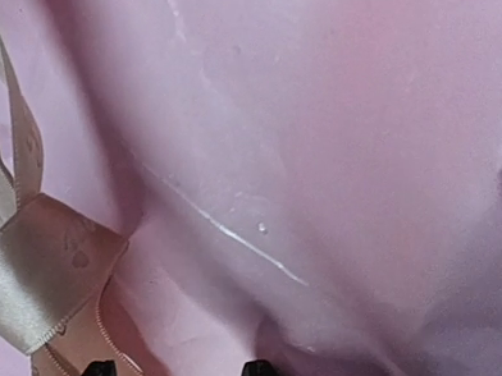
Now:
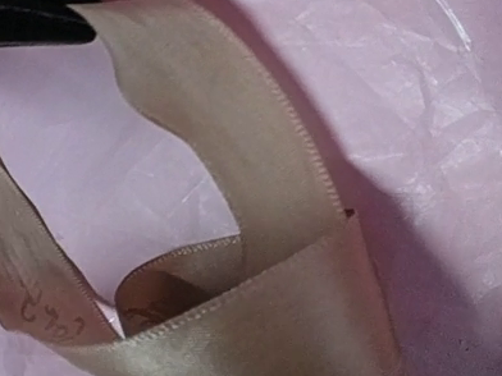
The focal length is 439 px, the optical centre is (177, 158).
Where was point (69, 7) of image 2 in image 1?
moved
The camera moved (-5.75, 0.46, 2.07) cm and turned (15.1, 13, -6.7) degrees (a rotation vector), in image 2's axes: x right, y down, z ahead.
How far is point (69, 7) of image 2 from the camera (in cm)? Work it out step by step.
Match in image 1: it moved, so can't triangulate
Depth by eye ≈ 8.3 cm
